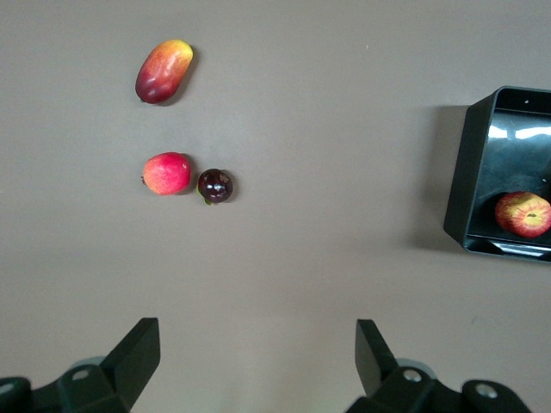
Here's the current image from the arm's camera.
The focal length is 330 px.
**Would the dark fruit at <215, 185> make it through a 110 mm-wide passage?
a: No
b: Yes**
b

**Would you say the pinkish-red fruit at <167, 172> is wider than 30 mm?
a: Yes
b: No**
a

